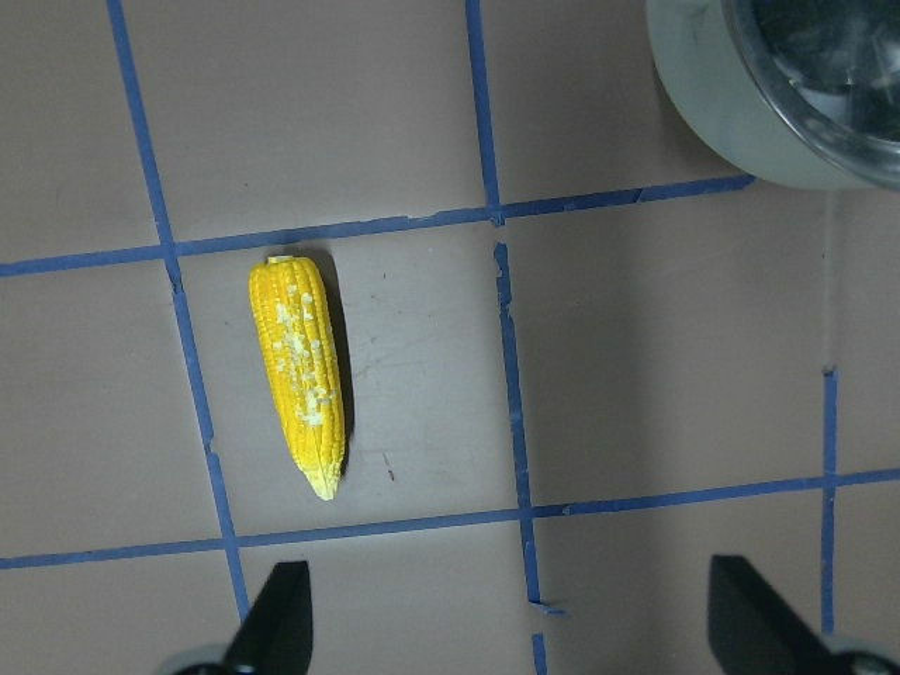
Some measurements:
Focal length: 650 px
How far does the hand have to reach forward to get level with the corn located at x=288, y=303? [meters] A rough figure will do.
around 0.28 meters
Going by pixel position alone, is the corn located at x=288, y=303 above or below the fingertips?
above
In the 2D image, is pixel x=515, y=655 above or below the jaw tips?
below
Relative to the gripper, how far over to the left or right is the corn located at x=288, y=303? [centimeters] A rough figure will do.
left: 12 centimeters
